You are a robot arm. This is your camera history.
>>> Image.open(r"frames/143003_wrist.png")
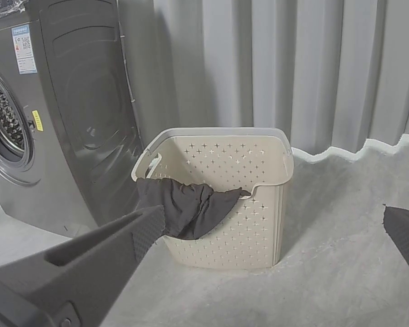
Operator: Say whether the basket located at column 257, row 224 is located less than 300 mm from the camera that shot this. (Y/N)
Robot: N.
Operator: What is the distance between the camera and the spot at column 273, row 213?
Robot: 549 mm.
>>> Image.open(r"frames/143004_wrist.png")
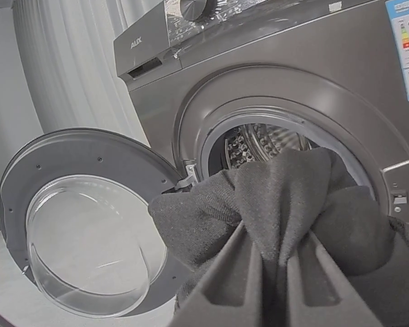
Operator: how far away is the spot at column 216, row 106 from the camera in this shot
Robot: 382 mm.
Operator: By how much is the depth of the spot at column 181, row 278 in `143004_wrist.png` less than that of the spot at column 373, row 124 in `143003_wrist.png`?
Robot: 401 mm.
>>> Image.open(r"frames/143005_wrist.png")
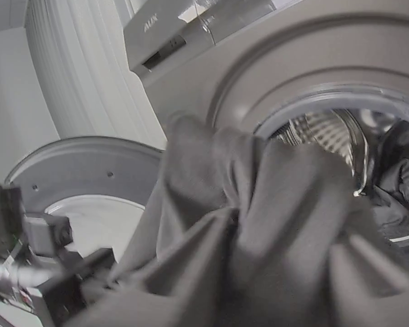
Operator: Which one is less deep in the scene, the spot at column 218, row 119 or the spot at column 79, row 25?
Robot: The spot at column 218, row 119.
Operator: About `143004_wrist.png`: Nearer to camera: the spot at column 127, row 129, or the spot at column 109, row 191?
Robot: The spot at column 109, row 191.
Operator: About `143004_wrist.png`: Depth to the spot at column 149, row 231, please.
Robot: 516 mm.
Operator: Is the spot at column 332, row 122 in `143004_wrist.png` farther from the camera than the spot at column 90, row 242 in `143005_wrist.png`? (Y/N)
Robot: N.
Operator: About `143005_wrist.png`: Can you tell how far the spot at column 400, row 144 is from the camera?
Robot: 416 mm.
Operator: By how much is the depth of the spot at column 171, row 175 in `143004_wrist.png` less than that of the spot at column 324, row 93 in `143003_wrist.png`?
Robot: 387 mm.
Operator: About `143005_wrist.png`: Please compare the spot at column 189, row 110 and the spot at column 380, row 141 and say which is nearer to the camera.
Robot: The spot at column 189, row 110.
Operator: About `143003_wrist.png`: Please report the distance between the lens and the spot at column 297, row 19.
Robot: 766 mm.
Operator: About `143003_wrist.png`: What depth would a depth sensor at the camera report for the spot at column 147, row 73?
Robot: 1028 mm.
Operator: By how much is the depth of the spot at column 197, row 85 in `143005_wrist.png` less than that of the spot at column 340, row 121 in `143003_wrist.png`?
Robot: 656 mm.
